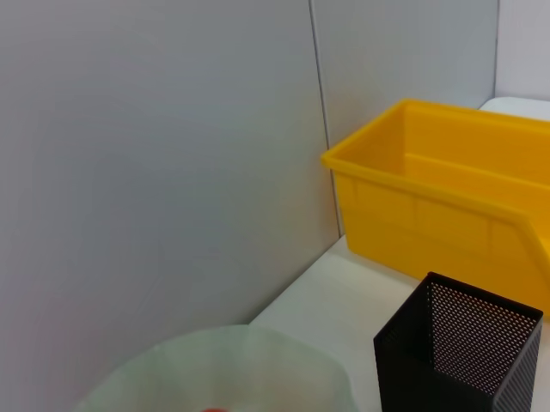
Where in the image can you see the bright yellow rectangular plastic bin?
(447, 201)
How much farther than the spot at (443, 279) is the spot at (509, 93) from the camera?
About 44.8 cm.
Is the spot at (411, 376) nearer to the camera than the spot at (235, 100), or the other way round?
The spot at (411, 376) is in front.
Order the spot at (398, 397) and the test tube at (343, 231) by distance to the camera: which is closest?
This image doesn't seem to have a test tube in it.
